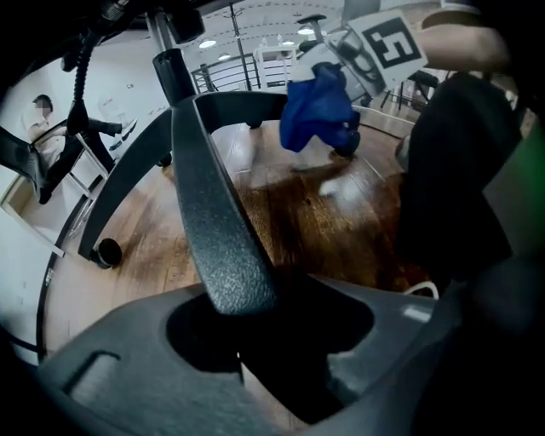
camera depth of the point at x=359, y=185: 8.3 inches
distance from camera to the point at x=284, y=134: 7.9 inches
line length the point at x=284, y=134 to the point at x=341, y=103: 4.0 inches
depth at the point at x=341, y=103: 4.9 inches
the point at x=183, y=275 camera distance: 6.1 inches
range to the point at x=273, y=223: 7.3 inches
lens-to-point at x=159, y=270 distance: 6.3 inches
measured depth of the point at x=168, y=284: 5.8 inches
